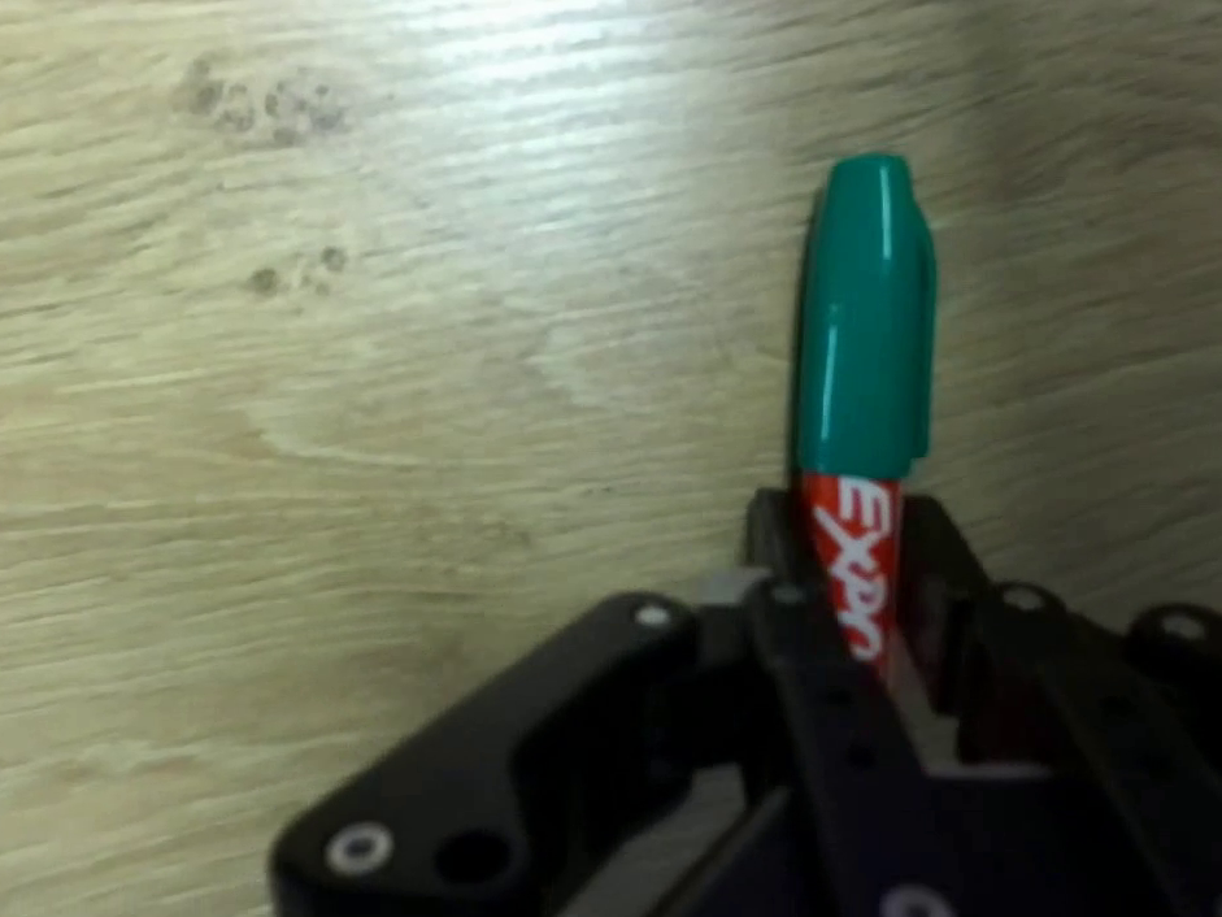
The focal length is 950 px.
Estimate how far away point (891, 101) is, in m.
0.17
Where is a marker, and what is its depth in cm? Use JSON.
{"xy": [866, 294], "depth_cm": 15.3}
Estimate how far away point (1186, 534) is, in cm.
19.1
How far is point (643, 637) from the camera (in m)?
0.12
